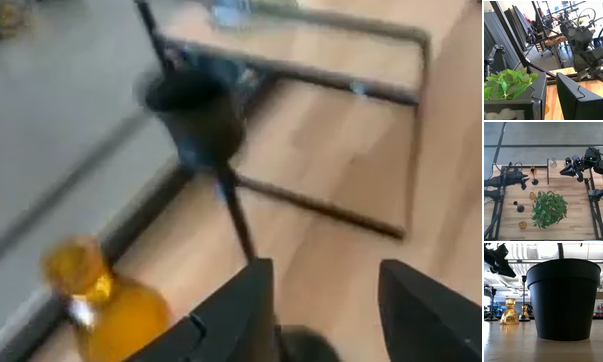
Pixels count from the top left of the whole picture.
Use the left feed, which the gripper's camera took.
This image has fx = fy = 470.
Query: Advance the TCP 4 inches along its approach direction: would it remain short of the amber holder at column 100, row 305?
Result: Yes
Query: For the tool to point directly at the amber holder at column 100, row 305, does it move up or down in the camera picture?
Result: Down
Query: Relative to my fingertips, how far to the side is the amber holder at column 100, row 305?
Result: Left: 5.2 inches
